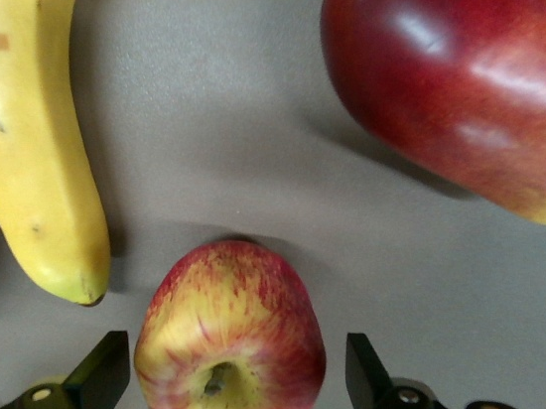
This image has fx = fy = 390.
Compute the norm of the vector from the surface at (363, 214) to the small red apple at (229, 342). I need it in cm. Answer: 8.8 cm
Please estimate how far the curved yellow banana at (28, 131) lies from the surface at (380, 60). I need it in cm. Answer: 11.9 cm
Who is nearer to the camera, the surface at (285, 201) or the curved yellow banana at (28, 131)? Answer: the curved yellow banana at (28, 131)
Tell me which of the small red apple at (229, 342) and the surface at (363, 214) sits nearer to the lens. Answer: the small red apple at (229, 342)
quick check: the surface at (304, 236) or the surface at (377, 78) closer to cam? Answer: the surface at (377, 78)
